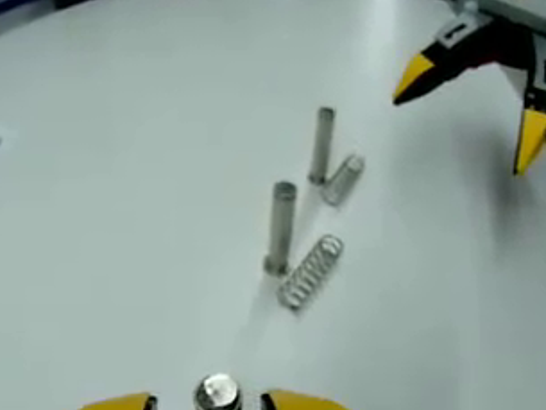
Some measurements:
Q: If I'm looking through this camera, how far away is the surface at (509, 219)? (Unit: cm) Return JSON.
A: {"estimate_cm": 27.3}
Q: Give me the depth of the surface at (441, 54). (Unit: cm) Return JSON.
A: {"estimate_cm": 27.2}
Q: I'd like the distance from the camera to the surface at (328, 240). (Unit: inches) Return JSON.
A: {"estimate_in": 9.1}
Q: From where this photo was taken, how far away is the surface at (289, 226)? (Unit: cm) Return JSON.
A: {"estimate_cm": 19.6}
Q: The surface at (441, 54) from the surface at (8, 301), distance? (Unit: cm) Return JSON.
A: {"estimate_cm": 35.8}
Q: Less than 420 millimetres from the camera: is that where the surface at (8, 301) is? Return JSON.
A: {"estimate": true}
